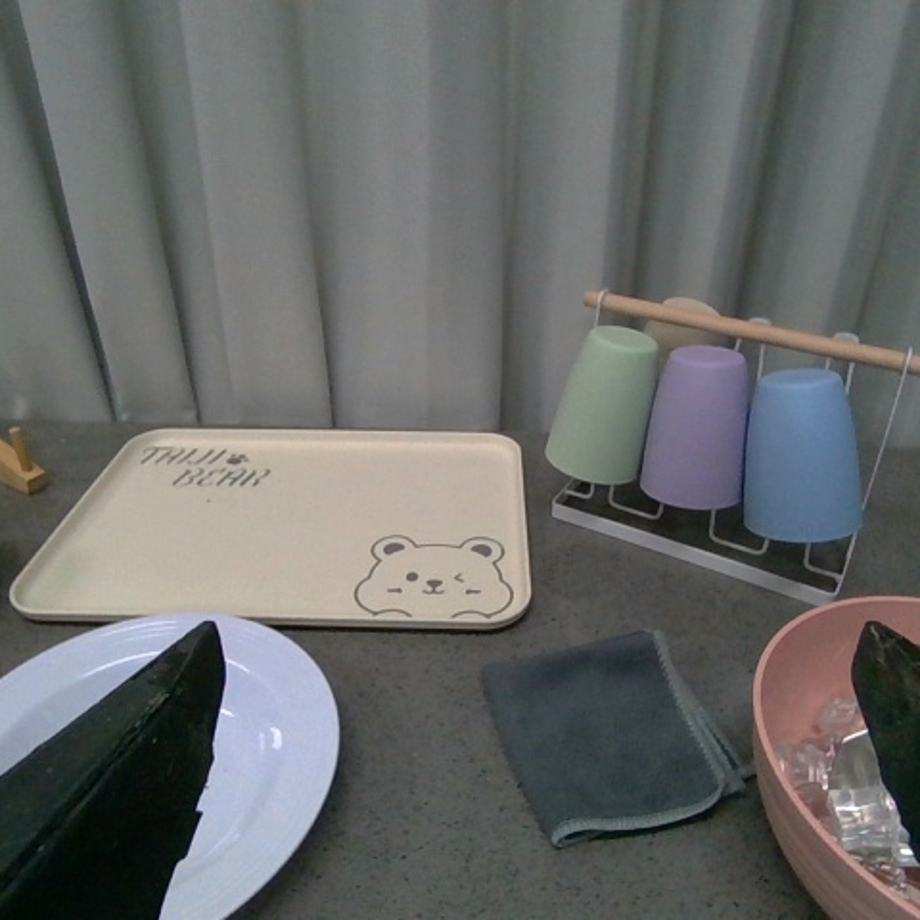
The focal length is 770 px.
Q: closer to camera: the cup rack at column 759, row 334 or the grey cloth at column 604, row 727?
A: grey cloth
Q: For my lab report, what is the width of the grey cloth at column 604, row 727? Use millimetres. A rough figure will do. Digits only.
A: 124
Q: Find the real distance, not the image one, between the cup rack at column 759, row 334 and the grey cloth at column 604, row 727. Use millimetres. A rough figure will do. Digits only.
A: 306
